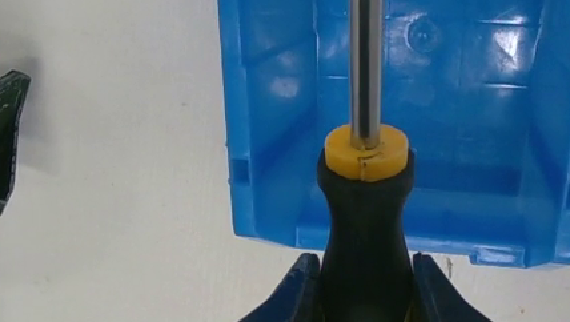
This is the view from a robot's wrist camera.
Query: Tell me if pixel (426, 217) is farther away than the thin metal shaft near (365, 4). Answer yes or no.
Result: Yes
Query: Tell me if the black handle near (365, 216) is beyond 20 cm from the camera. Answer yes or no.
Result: No
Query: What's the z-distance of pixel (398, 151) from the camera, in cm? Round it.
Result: 12 cm
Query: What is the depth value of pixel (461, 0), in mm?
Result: 309 mm
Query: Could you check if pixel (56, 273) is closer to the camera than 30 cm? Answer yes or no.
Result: No
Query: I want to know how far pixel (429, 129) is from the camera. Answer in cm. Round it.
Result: 34 cm
